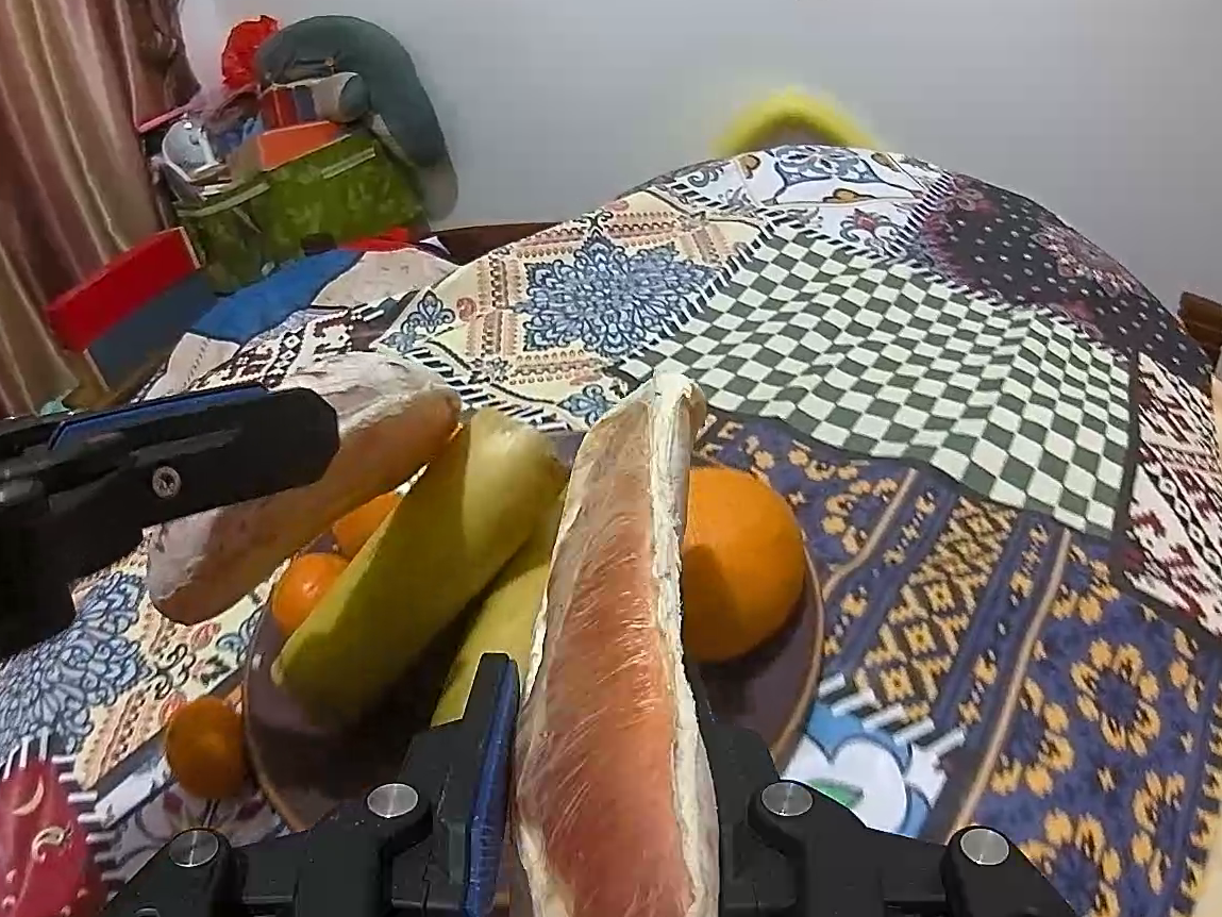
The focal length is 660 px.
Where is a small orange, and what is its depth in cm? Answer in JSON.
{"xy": [743, 553], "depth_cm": 17.2}
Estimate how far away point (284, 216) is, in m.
1.28
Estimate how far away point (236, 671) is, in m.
0.22
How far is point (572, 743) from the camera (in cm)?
8.1
